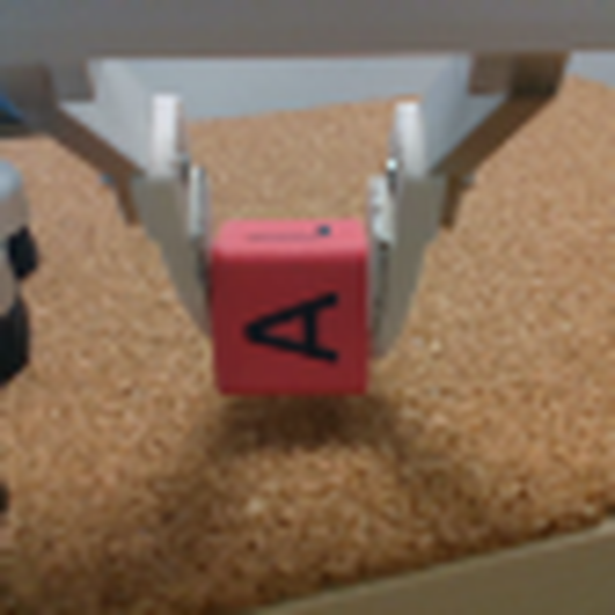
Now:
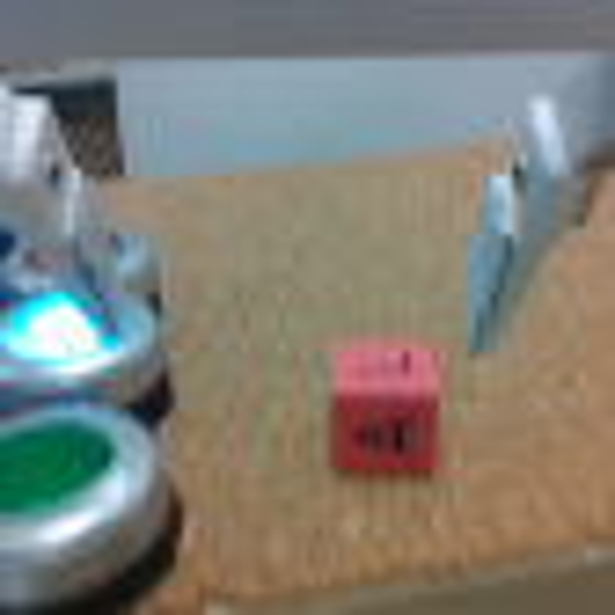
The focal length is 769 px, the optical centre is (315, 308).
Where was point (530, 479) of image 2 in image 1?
[513, 429]
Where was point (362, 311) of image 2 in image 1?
hidden
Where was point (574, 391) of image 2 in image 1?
[565, 321]
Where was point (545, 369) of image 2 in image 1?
[525, 299]
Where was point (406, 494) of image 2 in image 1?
[337, 457]
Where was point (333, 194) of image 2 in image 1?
[267, 141]
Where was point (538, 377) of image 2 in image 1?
[516, 307]
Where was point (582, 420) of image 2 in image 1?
[578, 354]
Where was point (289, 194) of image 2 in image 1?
[215, 143]
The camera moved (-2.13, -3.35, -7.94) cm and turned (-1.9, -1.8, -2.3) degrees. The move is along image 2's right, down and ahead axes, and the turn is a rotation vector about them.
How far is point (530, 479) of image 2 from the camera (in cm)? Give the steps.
Same point in image 1: (513, 429)
Lens distortion: small
Corrected for the turn = (513, 429) rotated by (1.9, 1.8, 2.3) degrees = (533, 412)
Disparity in y = 412 - 479 = -67 px
Pixels from centre = 412 - 308 = 104 px
Depth = (focal length · move down - pixels from centre · move ahead) / disparity = (769 · (-3.35) - 104 · (-7.94)) / (-67) = (-2576.15 - (-825.76)) / (-67) = -1750.39 / (-67) = 26.1 cm
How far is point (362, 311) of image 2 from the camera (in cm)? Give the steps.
Same point in image 1: hidden, so can't triangulate
Estimated depth ≈ 37.3 cm
